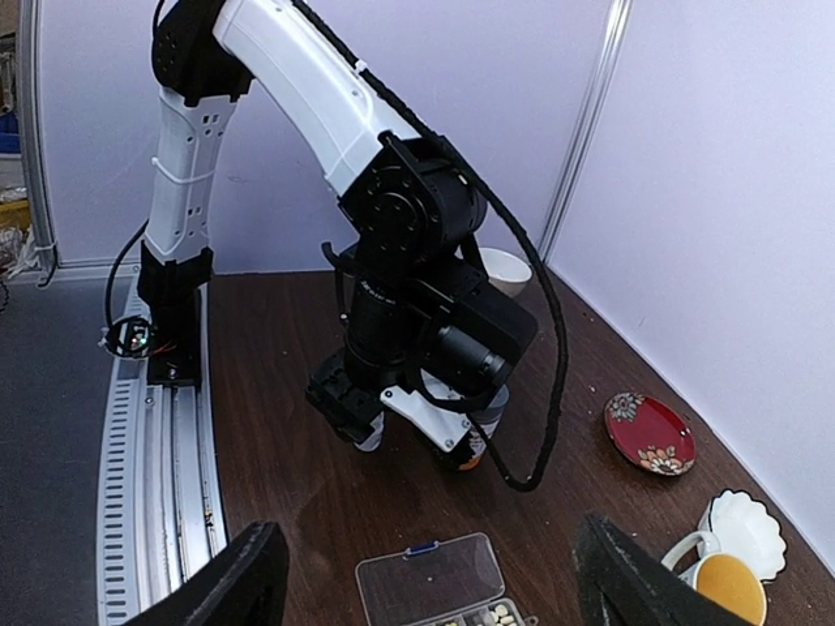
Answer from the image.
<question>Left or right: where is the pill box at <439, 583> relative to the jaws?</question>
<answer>Right.</answer>
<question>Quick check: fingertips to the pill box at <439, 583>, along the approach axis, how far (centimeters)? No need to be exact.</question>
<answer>16 cm.</answer>
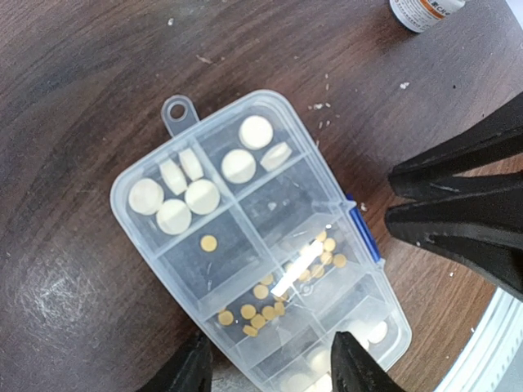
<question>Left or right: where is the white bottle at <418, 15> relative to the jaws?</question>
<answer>Right.</answer>
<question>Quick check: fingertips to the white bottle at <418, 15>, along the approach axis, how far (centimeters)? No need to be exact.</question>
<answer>10 cm.</answer>
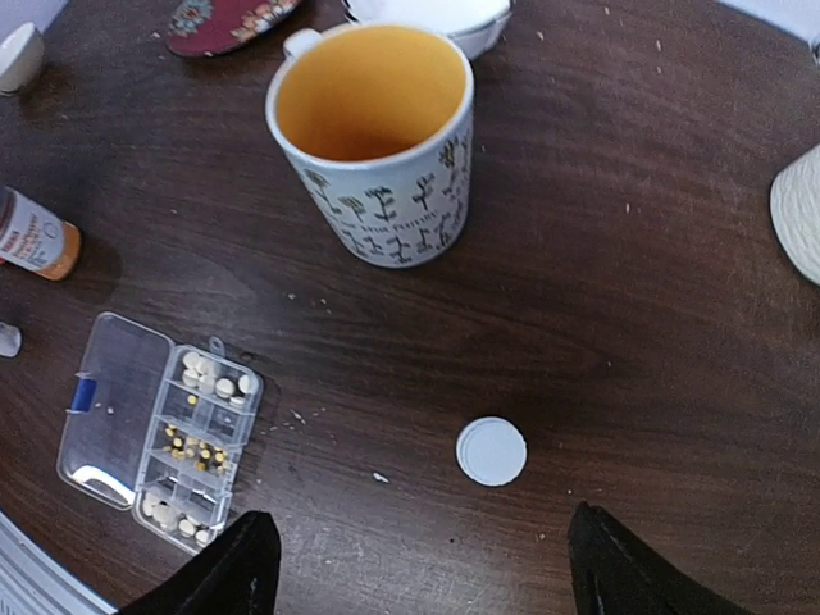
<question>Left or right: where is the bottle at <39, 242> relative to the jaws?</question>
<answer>Left.</answer>
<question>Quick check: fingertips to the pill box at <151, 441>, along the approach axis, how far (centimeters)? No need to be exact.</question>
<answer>12 cm.</answer>
